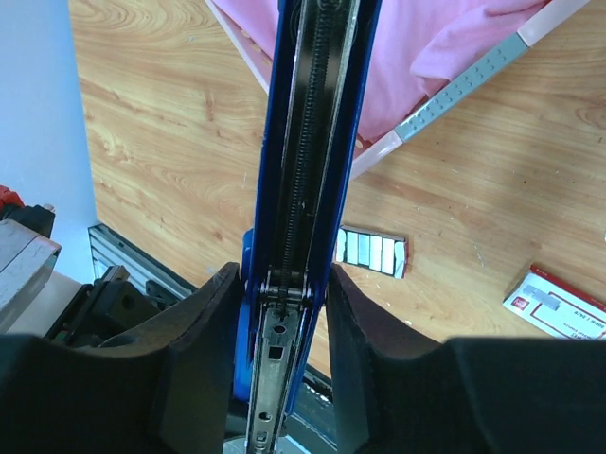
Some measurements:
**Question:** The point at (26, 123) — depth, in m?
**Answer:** 0.596 meters

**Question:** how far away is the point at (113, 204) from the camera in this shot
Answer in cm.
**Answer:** 67.2 centimeters

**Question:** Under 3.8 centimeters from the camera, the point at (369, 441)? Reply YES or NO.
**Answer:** NO

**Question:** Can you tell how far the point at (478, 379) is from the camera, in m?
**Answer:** 0.031 meters

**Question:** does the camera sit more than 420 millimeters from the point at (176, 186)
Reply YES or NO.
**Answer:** YES

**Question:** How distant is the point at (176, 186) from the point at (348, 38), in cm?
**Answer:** 48.6 centimeters

